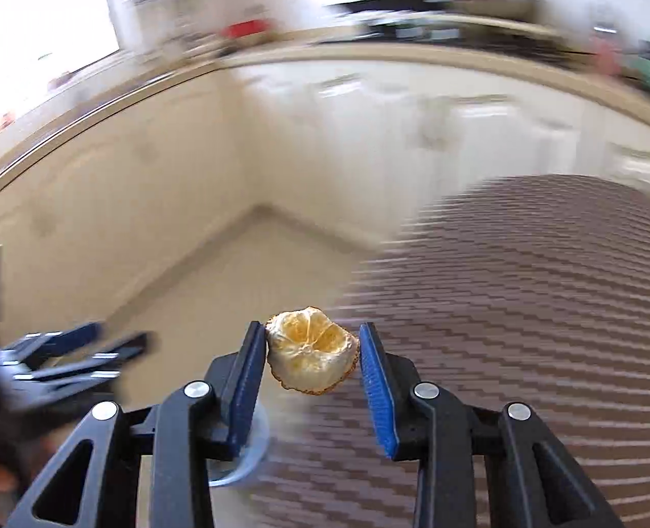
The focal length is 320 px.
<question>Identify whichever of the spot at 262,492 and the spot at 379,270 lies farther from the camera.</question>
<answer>spot at 379,270</answer>
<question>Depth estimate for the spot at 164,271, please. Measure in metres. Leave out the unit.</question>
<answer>1.219</answer>
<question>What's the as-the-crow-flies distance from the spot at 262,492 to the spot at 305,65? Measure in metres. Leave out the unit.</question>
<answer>0.978</answer>
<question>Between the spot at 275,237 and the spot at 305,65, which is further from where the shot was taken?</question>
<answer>spot at 275,237</answer>
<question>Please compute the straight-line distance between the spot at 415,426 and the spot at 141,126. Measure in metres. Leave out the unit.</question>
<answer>1.177</answer>
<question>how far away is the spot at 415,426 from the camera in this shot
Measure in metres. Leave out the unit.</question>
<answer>0.068</answer>
